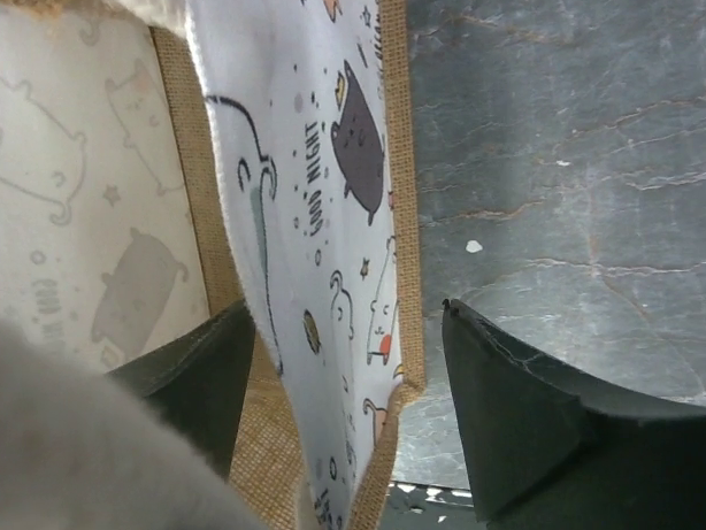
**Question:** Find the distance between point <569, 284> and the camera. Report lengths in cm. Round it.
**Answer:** 22

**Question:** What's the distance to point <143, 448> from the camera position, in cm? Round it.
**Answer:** 7

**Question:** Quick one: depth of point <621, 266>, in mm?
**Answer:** 207

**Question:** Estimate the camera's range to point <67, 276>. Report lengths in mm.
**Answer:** 180

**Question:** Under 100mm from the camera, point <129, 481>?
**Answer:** Yes

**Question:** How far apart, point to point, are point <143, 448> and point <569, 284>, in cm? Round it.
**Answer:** 20

